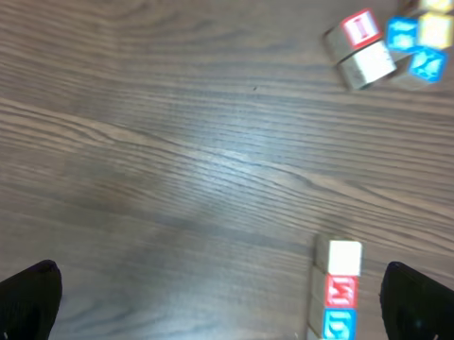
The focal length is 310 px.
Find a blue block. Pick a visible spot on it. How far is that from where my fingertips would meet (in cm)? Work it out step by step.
Where the fingertips would meet: at (213, 279), depth ≈ 9.5 cm
Blue block: at (340, 316), depth ≈ 27.7 cm
Ahead = object depth − fingertip depth = 27.7 − 9.5 = 18.2 cm
Right of the fingertips ≈ 11.4 cm
Down from the fingertips ≈ 9.9 cm
Straight-line distance = √(ahead² + right² + down²) = √(18.2² + 11.4² + 9.9²) = 23.6 cm
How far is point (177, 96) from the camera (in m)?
0.291
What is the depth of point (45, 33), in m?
0.277
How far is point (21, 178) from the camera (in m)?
0.274
